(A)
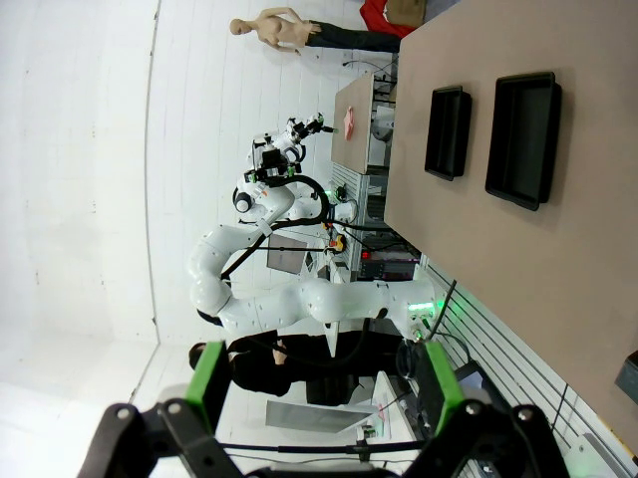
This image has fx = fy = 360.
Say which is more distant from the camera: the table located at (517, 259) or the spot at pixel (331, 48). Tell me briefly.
Looks like the spot at pixel (331, 48).

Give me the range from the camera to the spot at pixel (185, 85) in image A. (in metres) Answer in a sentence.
The spot at pixel (185, 85) in image A sits about 2.89 m away.

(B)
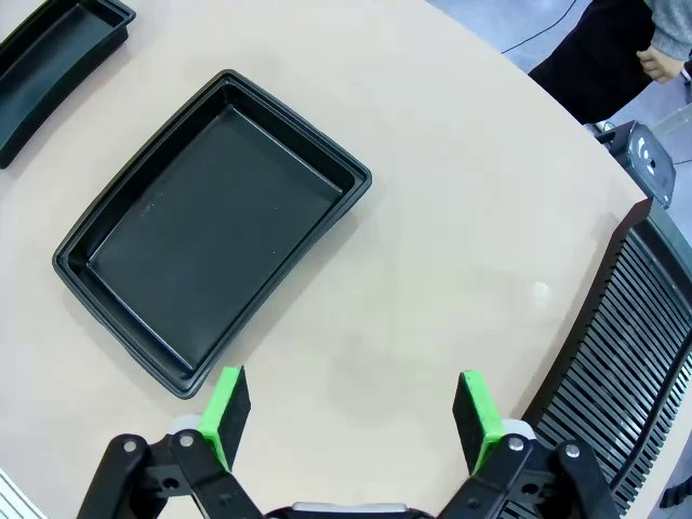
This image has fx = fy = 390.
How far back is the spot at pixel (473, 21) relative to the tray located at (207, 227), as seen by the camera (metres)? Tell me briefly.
1.21 m farther.

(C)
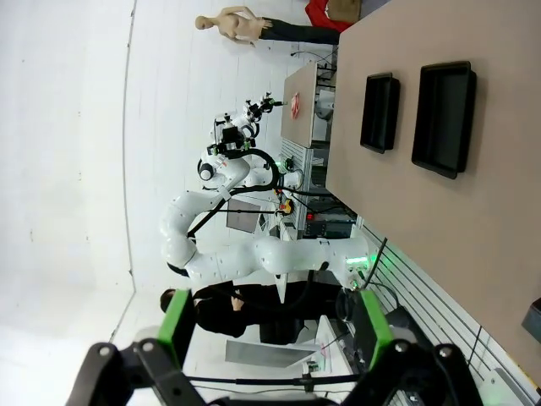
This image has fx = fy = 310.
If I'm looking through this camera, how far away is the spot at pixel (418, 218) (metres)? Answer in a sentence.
The spot at pixel (418, 218) sits about 0.55 m away.

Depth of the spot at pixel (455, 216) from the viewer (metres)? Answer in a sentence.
I'd say 0.44 m.

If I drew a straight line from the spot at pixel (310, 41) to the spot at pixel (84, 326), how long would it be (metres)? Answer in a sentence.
It comes to 3.77 m.

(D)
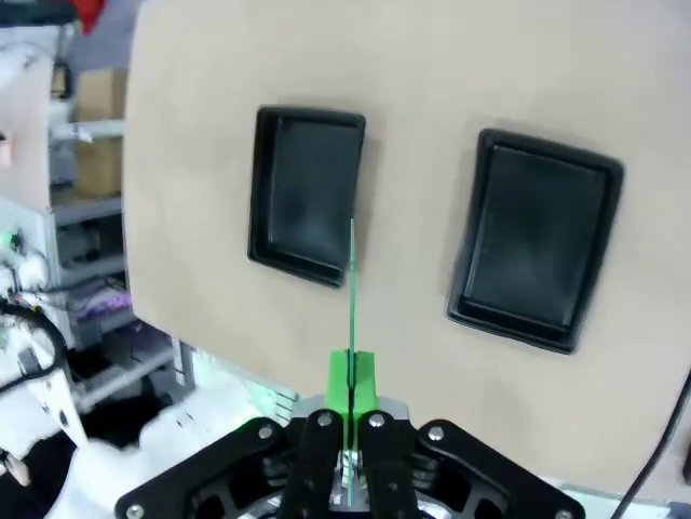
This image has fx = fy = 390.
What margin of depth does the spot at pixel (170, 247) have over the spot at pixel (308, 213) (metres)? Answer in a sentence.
The spot at pixel (170, 247) is farther by 0.13 m.

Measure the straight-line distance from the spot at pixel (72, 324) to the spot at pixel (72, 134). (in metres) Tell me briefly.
Estimated: 0.82 m.

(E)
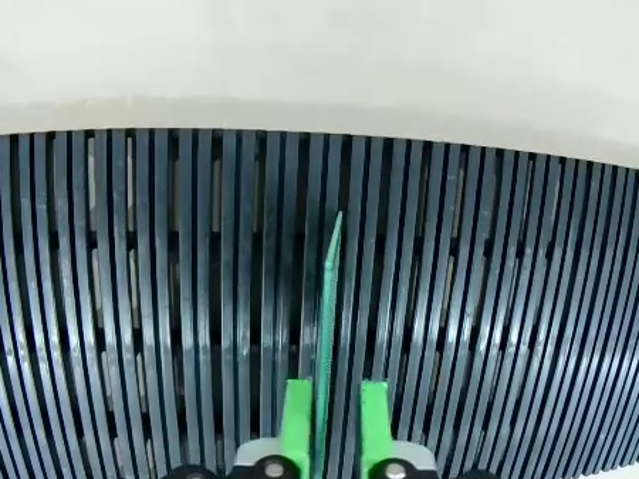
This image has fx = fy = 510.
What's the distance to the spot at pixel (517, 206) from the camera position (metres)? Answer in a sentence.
I'd estimate 0.20 m.

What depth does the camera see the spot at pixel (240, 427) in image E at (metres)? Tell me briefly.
Estimated at 0.21 m.

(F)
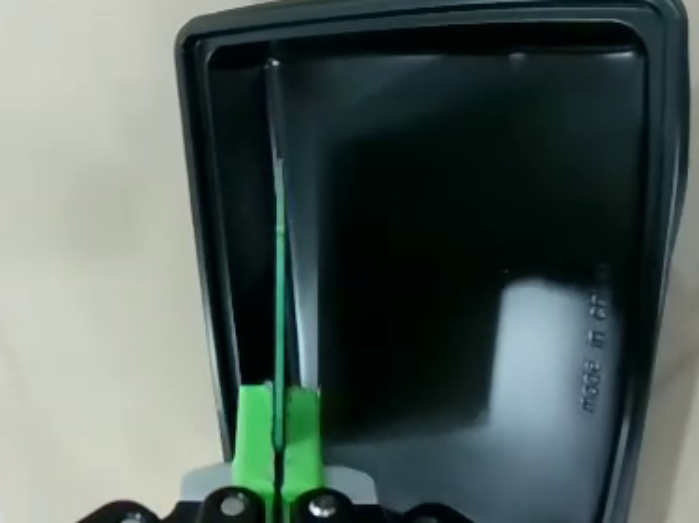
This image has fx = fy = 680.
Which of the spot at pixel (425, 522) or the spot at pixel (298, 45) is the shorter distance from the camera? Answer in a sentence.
The spot at pixel (425, 522) is closer to the camera.

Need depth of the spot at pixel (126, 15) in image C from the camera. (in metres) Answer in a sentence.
It's about 2.63 m away.

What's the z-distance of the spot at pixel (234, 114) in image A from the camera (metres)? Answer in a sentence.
That's 3.06 m.

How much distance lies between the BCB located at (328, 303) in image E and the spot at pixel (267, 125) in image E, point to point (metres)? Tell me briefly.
Around 0.08 m, point to point.

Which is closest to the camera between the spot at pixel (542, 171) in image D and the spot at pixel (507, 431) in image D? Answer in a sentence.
The spot at pixel (542, 171) in image D is closest.

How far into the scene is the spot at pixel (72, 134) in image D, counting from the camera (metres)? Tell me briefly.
1.19 m or so.

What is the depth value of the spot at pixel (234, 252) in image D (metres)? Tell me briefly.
Estimated at 0.52 m.

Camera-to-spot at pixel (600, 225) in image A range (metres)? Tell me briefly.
About 0.32 m.

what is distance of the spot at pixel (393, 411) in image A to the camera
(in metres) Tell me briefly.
Roughly 1.20 m.

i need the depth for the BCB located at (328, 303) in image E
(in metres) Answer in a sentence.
I'd say 0.20 m.

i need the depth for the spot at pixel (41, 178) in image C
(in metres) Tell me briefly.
Roughly 2.85 m.

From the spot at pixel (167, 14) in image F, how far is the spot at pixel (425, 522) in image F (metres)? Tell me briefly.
About 0.19 m, straight-line.

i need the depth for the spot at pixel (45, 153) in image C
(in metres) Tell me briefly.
Looks like 2.79 m.

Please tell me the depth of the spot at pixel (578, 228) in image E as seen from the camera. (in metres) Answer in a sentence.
I'd estimate 0.21 m.

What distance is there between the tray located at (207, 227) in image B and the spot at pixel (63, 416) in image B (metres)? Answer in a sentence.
That's roughly 0.19 m.

